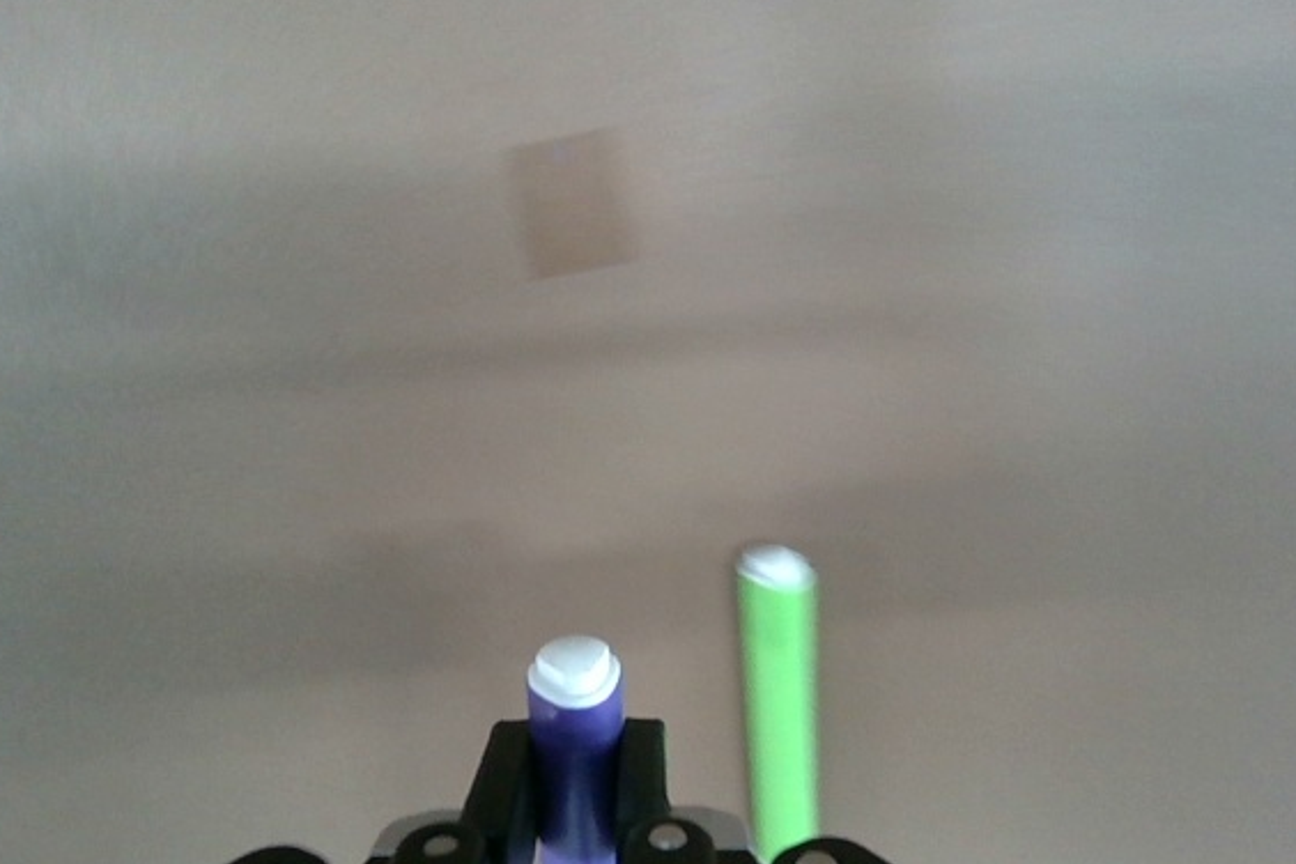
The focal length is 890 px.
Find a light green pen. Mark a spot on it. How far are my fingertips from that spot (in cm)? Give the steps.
Where the fingertips would meet: at (578, 771), depth ≈ 16.4 cm
Light green pen: at (777, 704), depth ≈ 23.3 cm
Ahead = object depth − fingertip depth = 23.3 − 16.4 = 6.9 cm
Right of the fingertips ≈ 4.8 cm
Down from the fingertips ≈ 0.8 cm
Distance = √(ahead² + right² + down²) = √(6.9² + 4.8² + 0.8²) = 8.4 cm
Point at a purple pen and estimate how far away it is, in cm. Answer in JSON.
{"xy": [575, 773], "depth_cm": 13.9}
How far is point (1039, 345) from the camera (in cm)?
21.4
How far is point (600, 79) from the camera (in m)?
0.189
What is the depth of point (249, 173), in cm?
19.0
